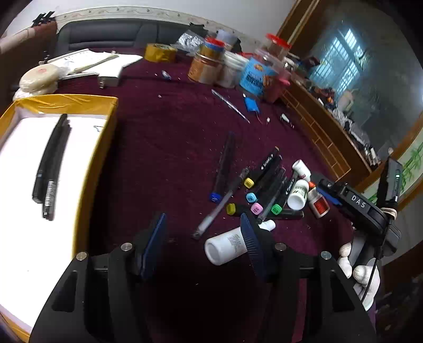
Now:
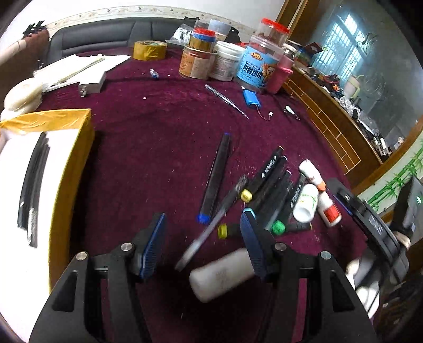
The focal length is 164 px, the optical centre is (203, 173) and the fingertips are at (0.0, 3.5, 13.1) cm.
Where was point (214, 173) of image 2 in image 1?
[223, 162]
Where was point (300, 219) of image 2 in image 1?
[294, 208]
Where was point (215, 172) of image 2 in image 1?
[224, 161]
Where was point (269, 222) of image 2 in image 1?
[267, 206]
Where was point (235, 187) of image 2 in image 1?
[240, 175]
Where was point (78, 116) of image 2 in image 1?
[103, 103]
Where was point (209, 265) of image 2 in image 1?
[223, 232]
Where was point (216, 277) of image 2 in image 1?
[230, 241]
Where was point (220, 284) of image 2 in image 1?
[234, 248]
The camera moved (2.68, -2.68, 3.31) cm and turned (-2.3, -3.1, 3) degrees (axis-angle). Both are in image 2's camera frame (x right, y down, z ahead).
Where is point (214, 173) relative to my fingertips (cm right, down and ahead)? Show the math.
Same point in image 1: (223, 162)
Lens distortion: small
With the camera's turn undone = (223, 162) rotated by (2.3, 3.1, -3) degrees = (231, 154)
Shift in y = 154 - 173 = -19 px
Pixels from centre = 154 - 173 = -19 px
Depth = (focal length * move down - pixels from centre * move ahead) / shift = (164 * (-2.68) - (-19) * 3.31) / (-19) = (-439.52 - (-62.89)) / (-19) = -376.63 / (-19) = 19.8 cm
Right of the camera = (x - centre x) * depth / focal length = (214 - 203) * 19.8 / 164 = 1.3 cm
Down from the camera = (y - centre y) * depth / focal length = (173 - 173) * 19.8 / 164 = 0.0 cm
Offset = (right, down, depth) - fingertips = (1.3, 0.0, 19.8) - (0.0, 3.5, 13.1) = (1.3, -3.5, 6.7) cm
Between the fingers? no
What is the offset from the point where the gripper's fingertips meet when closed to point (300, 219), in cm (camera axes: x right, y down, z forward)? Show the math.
Same point in image 1: (294, 208)
Lens distortion: too large to triangulate
Depth ≈ 19.9 cm
Right of the camera ≈ 14.0 cm
Down from the camera ≈ 6.7 cm
Offset = (right, down, depth) - fingertips = (14.0, 6.7, 19.9) - (0.0, 3.5, 13.1) = (14.0, 3.2, 6.8) cm
Between the fingers? no
